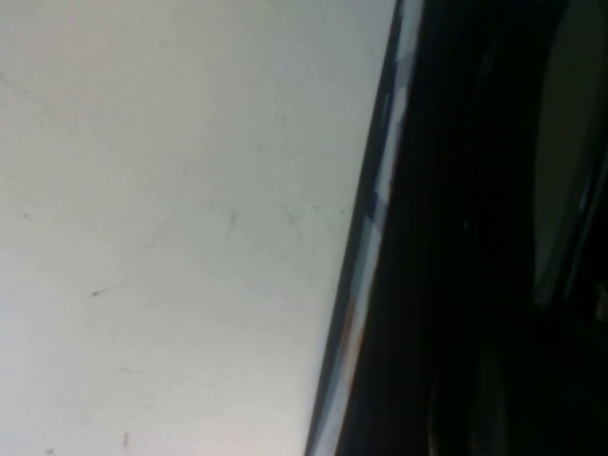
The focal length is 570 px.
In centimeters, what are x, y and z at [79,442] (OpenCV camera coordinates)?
(-6.7, 6.1, 17.5)

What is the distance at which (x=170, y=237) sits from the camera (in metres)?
0.167

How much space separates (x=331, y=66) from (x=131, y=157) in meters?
0.061

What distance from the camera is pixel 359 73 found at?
0.159m

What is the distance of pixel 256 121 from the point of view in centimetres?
16.2

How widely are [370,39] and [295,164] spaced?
0.039 meters

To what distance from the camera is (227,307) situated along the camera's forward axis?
171 millimetres

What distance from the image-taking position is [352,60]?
15.9 centimetres

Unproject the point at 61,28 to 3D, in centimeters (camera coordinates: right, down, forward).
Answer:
(-6.5, -5.7, 15.8)

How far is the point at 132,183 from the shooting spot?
0.541 feet

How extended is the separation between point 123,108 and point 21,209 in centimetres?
4.1

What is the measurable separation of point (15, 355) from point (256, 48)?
11.4cm

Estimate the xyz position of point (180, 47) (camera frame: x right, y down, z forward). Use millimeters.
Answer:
(-33, -53, 159)

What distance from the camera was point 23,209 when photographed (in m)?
0.166

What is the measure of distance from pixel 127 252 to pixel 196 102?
4.8cm

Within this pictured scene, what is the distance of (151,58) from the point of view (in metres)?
0.159

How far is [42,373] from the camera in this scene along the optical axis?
0.569 ft

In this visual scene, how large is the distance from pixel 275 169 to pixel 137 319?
61mm
